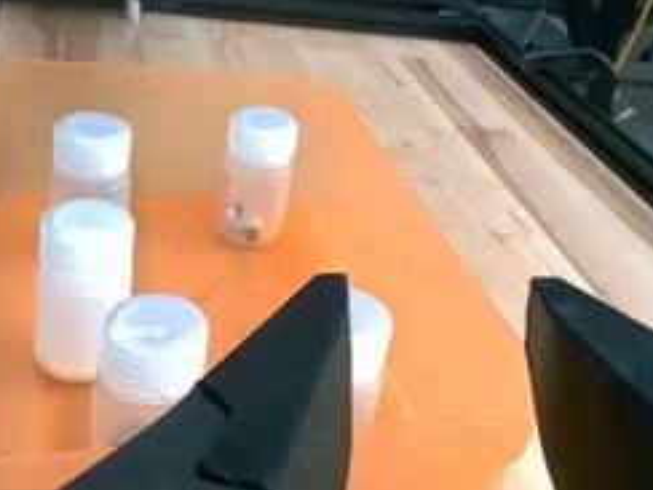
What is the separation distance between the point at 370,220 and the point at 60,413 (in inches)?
6.19

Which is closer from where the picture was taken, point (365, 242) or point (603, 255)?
point (365, 242)

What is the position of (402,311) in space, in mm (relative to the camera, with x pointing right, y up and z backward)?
(32, -27, -361)

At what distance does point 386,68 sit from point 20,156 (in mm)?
346

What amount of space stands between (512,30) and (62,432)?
2.023 ft

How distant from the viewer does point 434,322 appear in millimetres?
338

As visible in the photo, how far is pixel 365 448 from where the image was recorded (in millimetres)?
242

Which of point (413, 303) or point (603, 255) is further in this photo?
point (603, 255)

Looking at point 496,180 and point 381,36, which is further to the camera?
point 381,36

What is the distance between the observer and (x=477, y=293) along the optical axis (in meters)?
0.313

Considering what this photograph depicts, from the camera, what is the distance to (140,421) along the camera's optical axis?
0.261m

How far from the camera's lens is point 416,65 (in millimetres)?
711

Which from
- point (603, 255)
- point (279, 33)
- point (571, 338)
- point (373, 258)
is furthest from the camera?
point (279, 33)

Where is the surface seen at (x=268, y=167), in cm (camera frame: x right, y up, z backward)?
(-2.6, 3.7, -40.8)

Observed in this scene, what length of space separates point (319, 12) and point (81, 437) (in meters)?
0.522

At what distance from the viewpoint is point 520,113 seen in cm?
66.1

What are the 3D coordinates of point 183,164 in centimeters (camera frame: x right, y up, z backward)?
(-7.4, 4.3, -45.4)

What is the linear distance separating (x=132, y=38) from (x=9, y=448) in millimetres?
412

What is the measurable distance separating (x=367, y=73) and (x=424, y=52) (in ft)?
0.299

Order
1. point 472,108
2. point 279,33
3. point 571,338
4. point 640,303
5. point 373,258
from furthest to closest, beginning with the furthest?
point 279,33
point 472,108
point 640,303
point 373,258
point 571,338

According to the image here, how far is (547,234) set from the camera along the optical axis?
49.8 centimetres

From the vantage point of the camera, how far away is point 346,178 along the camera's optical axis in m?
0.424

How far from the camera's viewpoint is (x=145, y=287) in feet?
1.271
